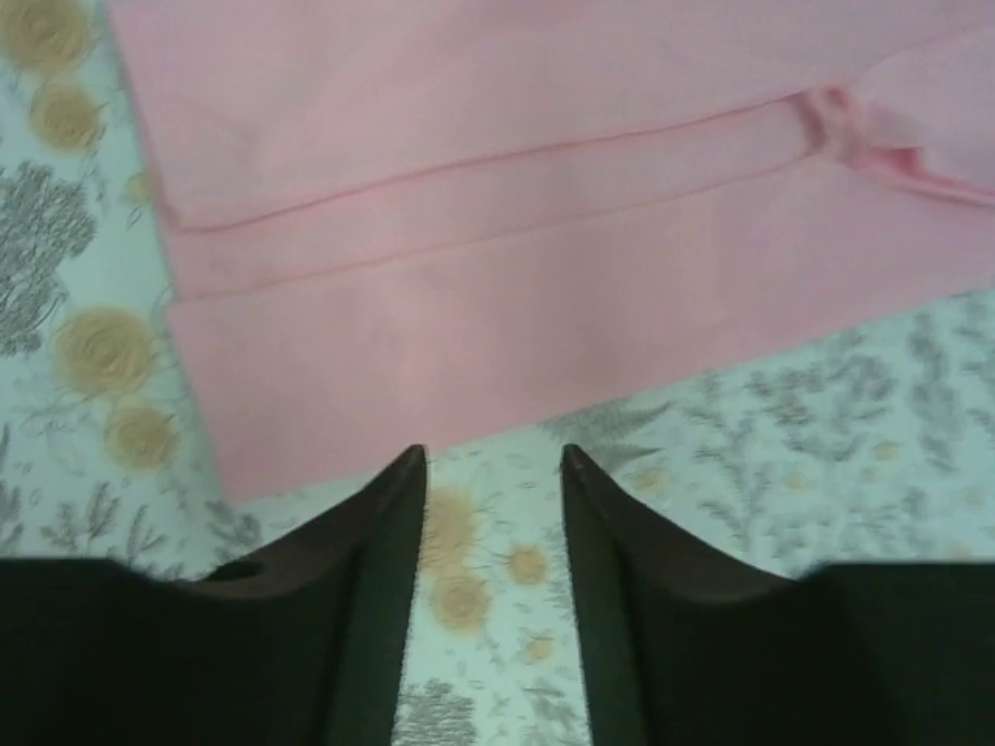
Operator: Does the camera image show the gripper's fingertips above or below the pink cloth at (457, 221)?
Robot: The gripper's fingertips appear below the pink cloth at (457, 221) in the camera image.
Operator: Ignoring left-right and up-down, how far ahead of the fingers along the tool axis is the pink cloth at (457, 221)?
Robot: Along the tool axis, the pink cloth at (457, 221) sits beyond the tool tip by 18.2cm.
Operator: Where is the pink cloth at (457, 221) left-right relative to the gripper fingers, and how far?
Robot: Measured left/right from the fingertips, the pink cloth at (457, 221) sits 2.0cm to the left.
